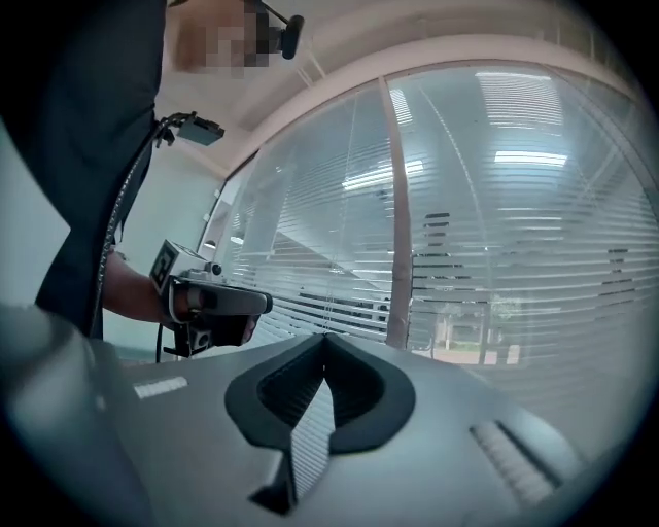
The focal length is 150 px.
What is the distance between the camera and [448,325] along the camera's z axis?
23.0cm

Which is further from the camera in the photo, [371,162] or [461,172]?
[371,162]

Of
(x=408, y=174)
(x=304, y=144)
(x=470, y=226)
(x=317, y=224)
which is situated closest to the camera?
(x=470, y=226)

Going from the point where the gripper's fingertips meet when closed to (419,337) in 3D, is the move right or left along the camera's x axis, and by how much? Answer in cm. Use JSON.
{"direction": "right", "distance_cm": 17.9}

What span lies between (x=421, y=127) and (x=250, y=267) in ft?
2.87

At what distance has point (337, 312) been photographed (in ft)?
1.23

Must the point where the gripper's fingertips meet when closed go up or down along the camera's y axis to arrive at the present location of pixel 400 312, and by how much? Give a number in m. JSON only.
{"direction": "down", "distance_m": 0.049}

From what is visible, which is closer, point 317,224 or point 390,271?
point 390,271

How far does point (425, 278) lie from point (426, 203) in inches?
7.08

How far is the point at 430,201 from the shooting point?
315mm

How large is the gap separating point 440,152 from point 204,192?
7.390 feet

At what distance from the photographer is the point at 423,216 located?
1.031 feet

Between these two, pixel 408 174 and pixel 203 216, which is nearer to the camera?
pixel 408 174

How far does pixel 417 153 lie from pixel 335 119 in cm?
62.2

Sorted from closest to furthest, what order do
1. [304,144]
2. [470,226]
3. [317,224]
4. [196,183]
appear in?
[470,226]
[317,224]
[304,144]
[196,183]

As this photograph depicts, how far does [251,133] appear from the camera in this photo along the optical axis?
2051 millimetres

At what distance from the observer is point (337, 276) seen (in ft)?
1.33

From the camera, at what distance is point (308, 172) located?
0.65m

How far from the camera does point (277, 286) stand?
52.3 centimetres

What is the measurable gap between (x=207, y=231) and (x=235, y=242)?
3.733 feet

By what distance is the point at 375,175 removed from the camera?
43.2cm

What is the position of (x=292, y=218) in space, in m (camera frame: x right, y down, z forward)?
(-0.138, -0.163, 0.593)

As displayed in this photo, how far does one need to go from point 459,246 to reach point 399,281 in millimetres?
146

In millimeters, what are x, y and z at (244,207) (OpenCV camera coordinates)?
(-541, -342, 911)

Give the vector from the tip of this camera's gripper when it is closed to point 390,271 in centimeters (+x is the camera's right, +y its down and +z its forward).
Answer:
(14.4, -2.8, 21.6)

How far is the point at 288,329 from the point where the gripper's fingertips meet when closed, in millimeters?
386

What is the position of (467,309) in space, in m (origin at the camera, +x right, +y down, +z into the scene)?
(0.255, 0.090, 0.219)
